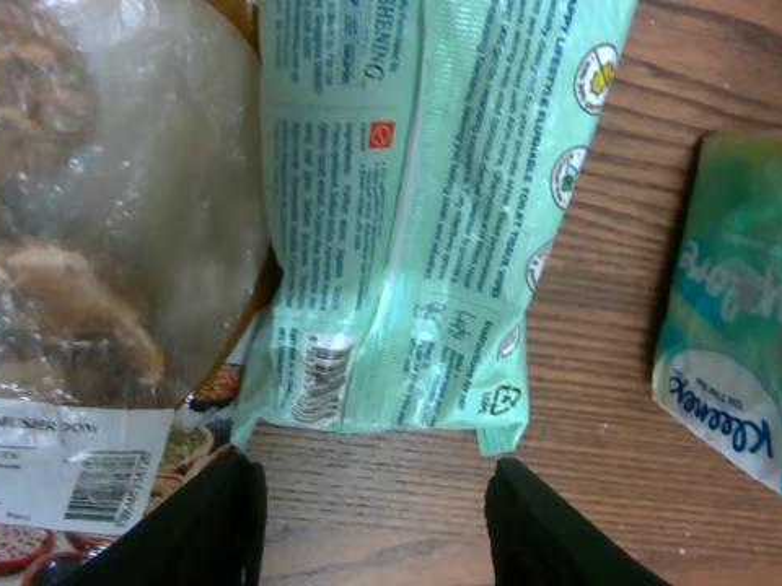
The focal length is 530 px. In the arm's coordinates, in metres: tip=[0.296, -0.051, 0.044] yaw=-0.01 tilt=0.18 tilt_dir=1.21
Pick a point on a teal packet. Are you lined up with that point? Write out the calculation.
Teal packet: at (769, 375)
Where the gripper would land: (358, 395)
Error right in the picture ≈ 0.087 m
Error up in the picture ≈ 0.012 m
Picture right, in the arm's axes = (cos(yaw), sin(yaw)) = (cos(-0.01), sin(-0.01)) = (1.000, -0.010)
Picture up, in the arm's axes = (-sin(yaw), cos(yaw)) = (0.010, 1.000)
Move = error right × picture right + error up × picture up = 0.087 × (1.000, -0.010) + 0.012 × (0.010, 1.000) = (0.087, 0.011) m
New position = tip + move = (0.296, -0.051) + (0.087, 0.011) = (0.383, -0.040) m
Length of the move = √(0.087² + 0.011²) = 0.088 m
Lined up (within 0.02 m)? 0.088 ≥ 0.02, so no
